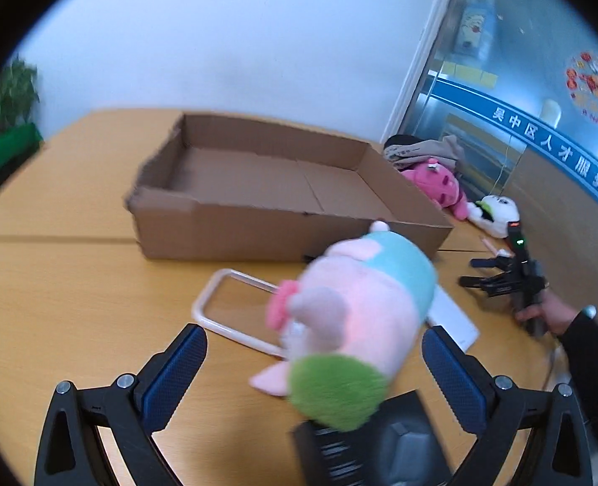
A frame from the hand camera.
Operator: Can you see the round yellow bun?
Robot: no
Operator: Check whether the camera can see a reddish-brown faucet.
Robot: no
